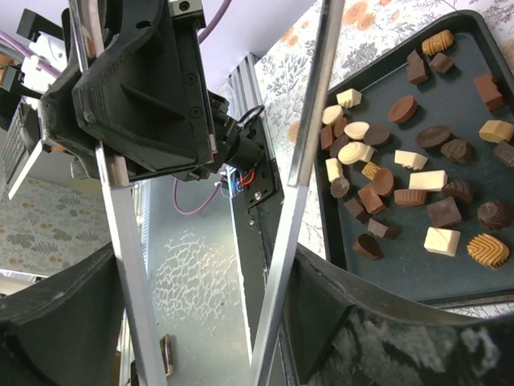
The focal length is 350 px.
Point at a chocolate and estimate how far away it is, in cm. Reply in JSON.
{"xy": [495, 211], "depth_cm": 32.8}
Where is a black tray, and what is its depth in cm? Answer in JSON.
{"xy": [432, 277], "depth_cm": 36.9}
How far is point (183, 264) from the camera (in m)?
0.770
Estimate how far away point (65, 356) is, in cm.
7.3
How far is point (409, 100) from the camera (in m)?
0.435
